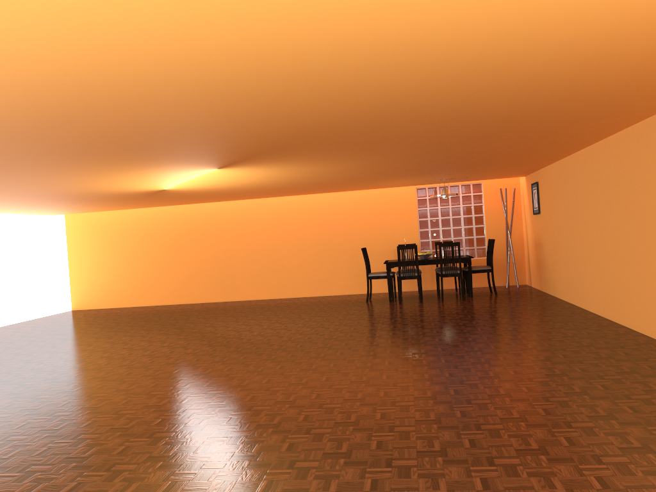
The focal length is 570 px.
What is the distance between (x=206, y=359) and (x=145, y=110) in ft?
8.39

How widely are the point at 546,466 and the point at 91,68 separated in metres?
2.42

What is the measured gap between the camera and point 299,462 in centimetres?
248

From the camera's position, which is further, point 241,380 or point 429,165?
point 429,165

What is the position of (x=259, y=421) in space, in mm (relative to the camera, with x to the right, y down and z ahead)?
(-372, 958, 3096)

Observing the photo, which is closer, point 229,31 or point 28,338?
point 229,31

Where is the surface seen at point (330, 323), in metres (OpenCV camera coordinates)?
(0.03, 0.89, 6.48)

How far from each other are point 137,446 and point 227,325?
4.08 metres

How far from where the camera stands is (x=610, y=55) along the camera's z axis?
2.60 metres

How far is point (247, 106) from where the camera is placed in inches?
121

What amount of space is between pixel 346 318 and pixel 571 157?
124 inches

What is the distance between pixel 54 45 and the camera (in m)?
1.99

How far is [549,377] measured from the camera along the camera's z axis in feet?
11.8

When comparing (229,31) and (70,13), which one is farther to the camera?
(229,31)

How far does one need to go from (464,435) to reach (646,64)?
2.01m

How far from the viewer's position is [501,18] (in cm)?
205

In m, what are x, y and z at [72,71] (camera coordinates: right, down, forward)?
(-1.03, -0.70, 2.29)

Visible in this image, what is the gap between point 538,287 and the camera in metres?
8.42

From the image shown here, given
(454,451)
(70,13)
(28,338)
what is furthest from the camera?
(28,338)

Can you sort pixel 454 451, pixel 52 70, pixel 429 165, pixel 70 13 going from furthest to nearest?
pixel 429 165, pixel 454 451, pixel 52 70, pixel 70 13

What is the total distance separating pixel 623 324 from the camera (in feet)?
16.9

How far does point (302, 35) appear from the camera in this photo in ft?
6.80

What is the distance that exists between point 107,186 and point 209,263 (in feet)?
12.6
